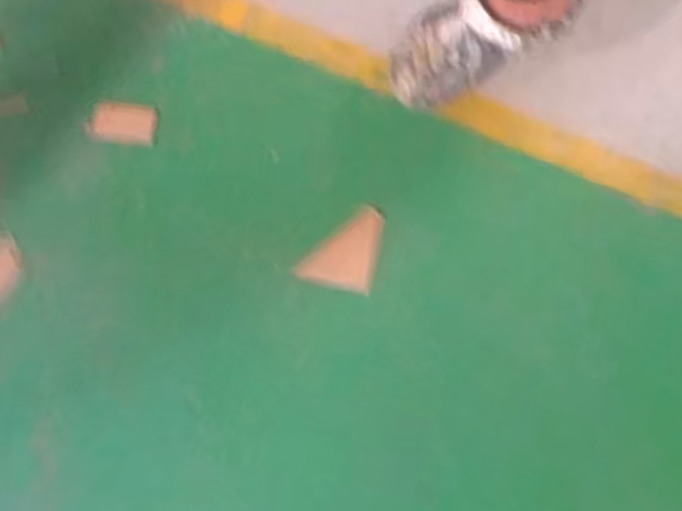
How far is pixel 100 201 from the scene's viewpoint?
3.196 ft

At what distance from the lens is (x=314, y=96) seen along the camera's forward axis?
0.997 meters

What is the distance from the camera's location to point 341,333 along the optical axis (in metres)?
0.943

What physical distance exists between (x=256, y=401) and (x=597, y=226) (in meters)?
0.474

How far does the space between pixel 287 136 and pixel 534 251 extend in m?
0.350

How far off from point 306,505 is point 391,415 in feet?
0.480

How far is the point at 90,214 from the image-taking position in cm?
96.9

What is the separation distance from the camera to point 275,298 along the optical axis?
945mm

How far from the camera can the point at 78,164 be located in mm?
985

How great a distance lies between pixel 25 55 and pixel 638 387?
89.2cm

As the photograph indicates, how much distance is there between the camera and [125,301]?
0.939 metres

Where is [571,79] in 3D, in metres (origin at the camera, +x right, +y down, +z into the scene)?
(0.307, -0.234, 1.001)

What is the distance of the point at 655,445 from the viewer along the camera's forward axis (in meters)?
0.885

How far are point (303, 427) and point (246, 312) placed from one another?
0.515 ft

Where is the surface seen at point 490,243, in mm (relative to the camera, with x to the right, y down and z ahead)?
(190, -15, 957)

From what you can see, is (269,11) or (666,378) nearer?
(666,378)

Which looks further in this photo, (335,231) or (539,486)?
(335,231)

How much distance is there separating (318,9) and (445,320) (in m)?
0.452

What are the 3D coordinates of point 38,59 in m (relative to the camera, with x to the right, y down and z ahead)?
(-0.405, -0.263, 1.011)

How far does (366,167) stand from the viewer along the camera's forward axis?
0.972 meters
